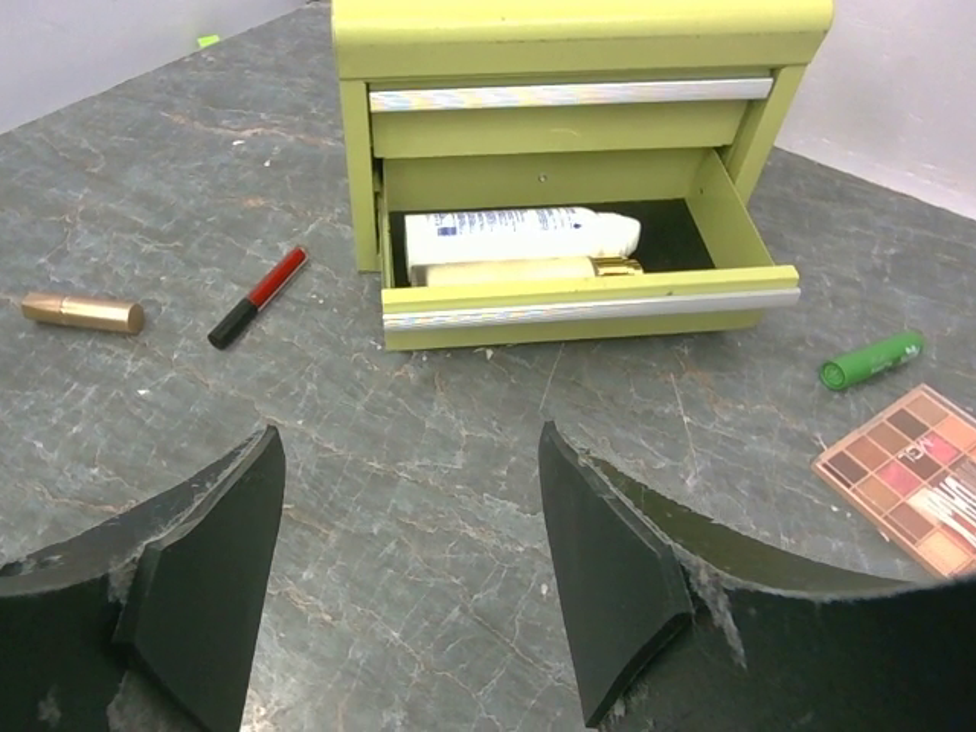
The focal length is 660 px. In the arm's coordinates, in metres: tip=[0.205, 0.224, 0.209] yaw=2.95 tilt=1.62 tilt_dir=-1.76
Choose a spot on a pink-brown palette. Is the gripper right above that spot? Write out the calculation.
Pink-brown palette: at (931, 473)
Going straight down, the gripper lands at: (418, 698)
Error right in the image ≈ 0.285 m
Error up in the image ≈ 0.111 m
Image right, in the arm's axes = (cos(yaw), sin(yaw)) = (cos(2.95), sin(2.95)) = (-0.982, 0.190)
Image up, in the arm's axes = (-sin(yaw), cos(yaw)) = (-0.190, -0.982)
Move = error right × image right + error up × image up = 0.285 × (-0.982, 0.190) + 0.111 × (-0.190, -0.982) = (-0.301, -0.055) m
Target = tip + move = (0.205, 0.224) + (-0.301, -0.055) = (-0.096, 0.169) m
Distance to move = √((-0.301)² + (-0.055)²) = 0.306 m
Lined up (within 0.02 m)? 0.306 ≥ 0.02, so no
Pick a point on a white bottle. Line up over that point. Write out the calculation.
White bottle: at (459, 237)
Going straight down, the gripper lands at: (418, 698)
Error right in the image ≈ 0.026 m
Error up in the image ≈ 0.255 m
Image right, in the arm's axes = (cos(yaw), sin(yaw)) = (cos(2.95), sin(2.95)) = (-0.982, 0.190)
Image up, in the arm's axes = (-sin(yaw), cos(yaw)) = (-0.190, -0.982)
Move = error right × image right + error up × image up = 0.026 × (-0.982, 0.190) + 0.255 × (-0.190, -0.982) = (-0.074, -0.245) m
Target = tip + move = (0.205, 0.224) + (-0.074, -0.245) = (0.131, -0.021) m
Distance to move = √((-0.074)² + (-0.245)²) = 0.256 m
Already lined up (within 0.02 m)? 0.256 ≥ 0.02, so no
